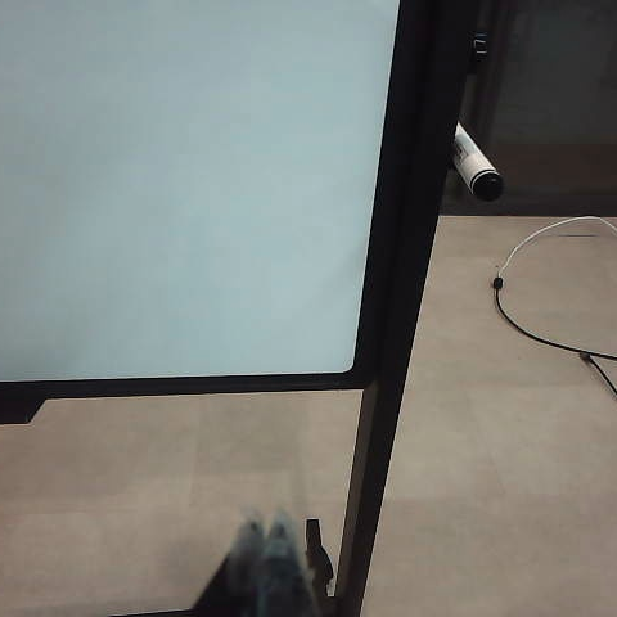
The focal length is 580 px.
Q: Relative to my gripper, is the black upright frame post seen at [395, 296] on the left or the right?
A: right
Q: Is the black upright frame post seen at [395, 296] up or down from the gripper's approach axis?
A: down
